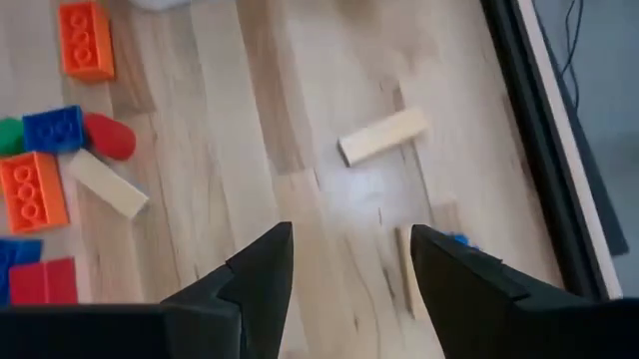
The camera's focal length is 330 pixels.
1. What move in the plane normal to the approach direction makes the tool tip face the blue brick at 54,131 head-on? A rough figure will do.
240 mm to the left and 0 mm up
2. What's the distance to the blue brick at 54,131 from the camera position? A rough figure will do.
roughly 273 mm
3. How far does the hand need to go straight ahead to be even with the red block at 41,280? A rough figure will do.
roughly 112 mm
4. pointing at the red block at 41,280: required horizontal and vertical move
A rough figure will do.
232 mm to the left and 105 mm down
